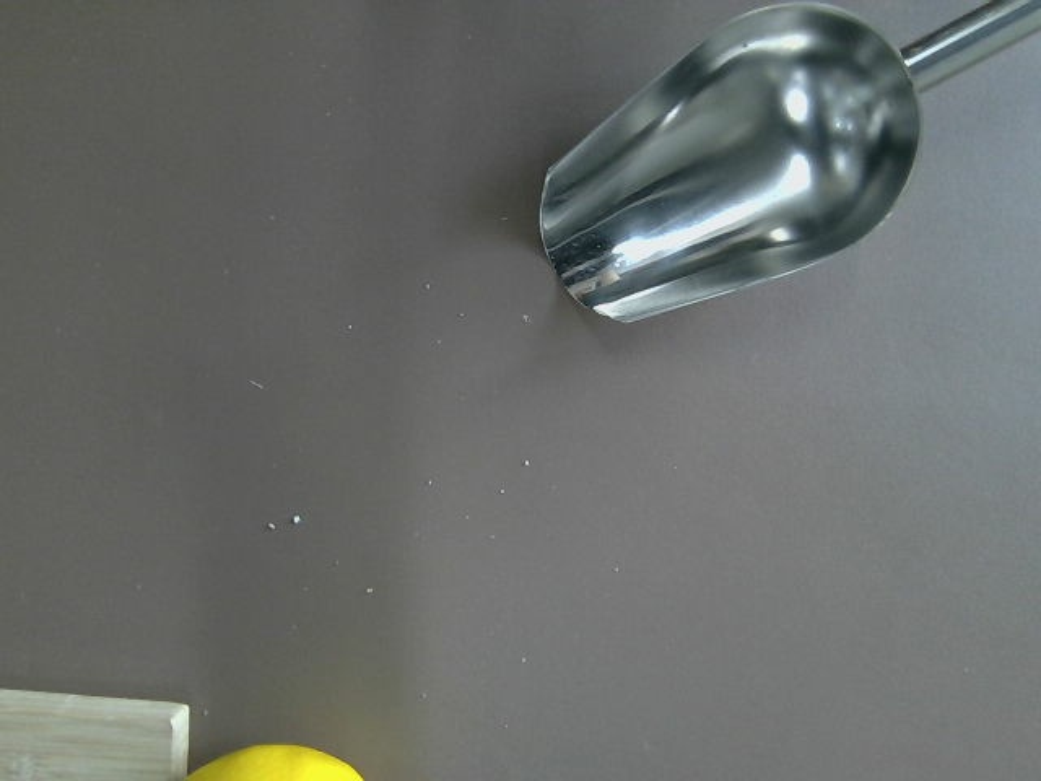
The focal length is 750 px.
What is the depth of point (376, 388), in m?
0.328
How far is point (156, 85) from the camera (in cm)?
31.9
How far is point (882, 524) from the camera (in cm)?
33.6
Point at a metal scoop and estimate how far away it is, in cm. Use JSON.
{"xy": [765, 153], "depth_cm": 30.2}
